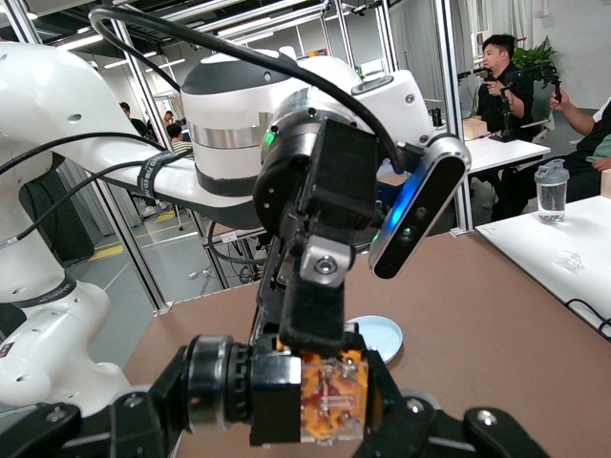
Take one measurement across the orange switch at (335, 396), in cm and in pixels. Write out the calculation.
Physical size: about 2.3 cm
Endpoints: (300, 395), (365, 397)
Apparent size = sqrt((365 - 300)^2 + (397 - 395)^2) = 65 px
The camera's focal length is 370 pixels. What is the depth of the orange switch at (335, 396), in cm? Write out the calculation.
Distance from the camera = focal length * physical size / apparent size = 370 * 2.3 / 65 = 13.1 cm
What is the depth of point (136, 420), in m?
0.104
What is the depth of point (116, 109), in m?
0.433
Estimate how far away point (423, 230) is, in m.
0.225
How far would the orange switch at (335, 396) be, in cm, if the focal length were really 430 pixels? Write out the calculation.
Distance from the camera = focal length * physical size / apparent size = 430 * 2.3 / 65 = 15.2 cm
